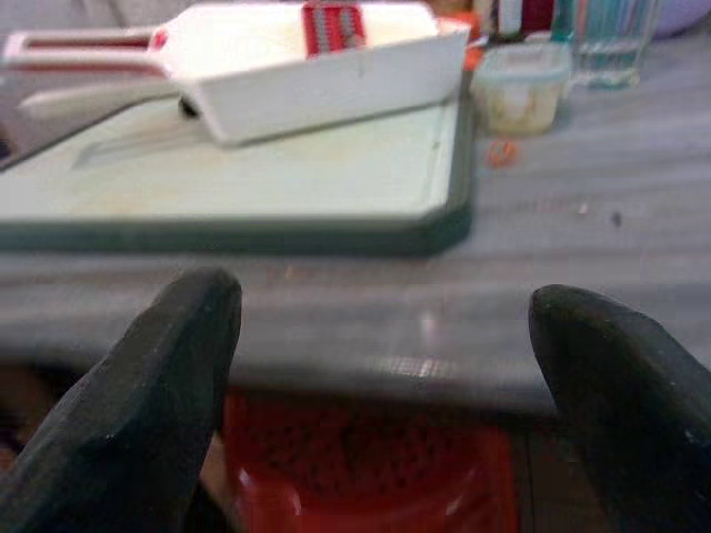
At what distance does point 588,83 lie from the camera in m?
0.416

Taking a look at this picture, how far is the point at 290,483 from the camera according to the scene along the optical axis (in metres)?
0.438

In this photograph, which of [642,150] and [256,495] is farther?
[256,495]

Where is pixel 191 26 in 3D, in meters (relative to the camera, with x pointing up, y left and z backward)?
(0.194, 0.137, -0.364)

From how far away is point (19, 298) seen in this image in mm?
260

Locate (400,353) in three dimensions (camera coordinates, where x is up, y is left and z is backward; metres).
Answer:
(-0.035, -0.016, -0.180)

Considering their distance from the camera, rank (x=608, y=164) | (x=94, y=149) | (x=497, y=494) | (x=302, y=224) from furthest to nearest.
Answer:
(x=497, y=494), (x=94, y=149), (x=608, y=164), (x=302, y=224)

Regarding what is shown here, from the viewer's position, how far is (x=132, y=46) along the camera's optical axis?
1.153 feet

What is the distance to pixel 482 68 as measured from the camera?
0.347m

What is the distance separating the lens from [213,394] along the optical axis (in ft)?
0.275

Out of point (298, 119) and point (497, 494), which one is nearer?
point (298, 119)

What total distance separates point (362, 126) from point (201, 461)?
12.04 inches

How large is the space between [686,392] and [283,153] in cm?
30.0

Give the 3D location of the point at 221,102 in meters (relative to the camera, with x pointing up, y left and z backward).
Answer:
(0.116, 0.100, -0.323)

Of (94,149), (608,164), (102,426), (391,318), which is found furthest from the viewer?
(94,149)

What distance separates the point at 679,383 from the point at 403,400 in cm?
12.8

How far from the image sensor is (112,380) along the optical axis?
0.061 metres

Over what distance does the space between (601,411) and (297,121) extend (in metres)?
0.308

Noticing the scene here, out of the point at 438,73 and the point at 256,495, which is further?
the point at 256,495

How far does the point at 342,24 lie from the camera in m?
0.369

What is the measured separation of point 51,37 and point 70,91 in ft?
0.127

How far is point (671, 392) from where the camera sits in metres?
0.062
